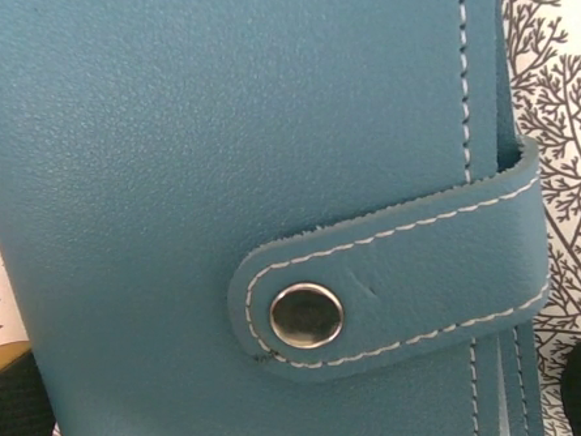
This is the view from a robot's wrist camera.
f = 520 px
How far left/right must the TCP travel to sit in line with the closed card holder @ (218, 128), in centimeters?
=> 1.2 centimeters left, more or less.
